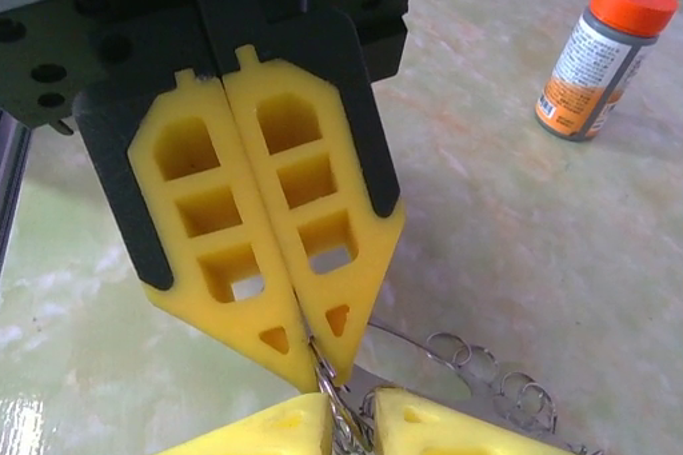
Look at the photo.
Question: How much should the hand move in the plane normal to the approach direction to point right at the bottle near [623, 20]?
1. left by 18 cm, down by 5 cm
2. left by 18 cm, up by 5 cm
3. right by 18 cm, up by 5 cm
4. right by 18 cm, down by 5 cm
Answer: 3.

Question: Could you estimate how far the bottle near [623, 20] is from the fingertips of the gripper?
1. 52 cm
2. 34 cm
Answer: 2.

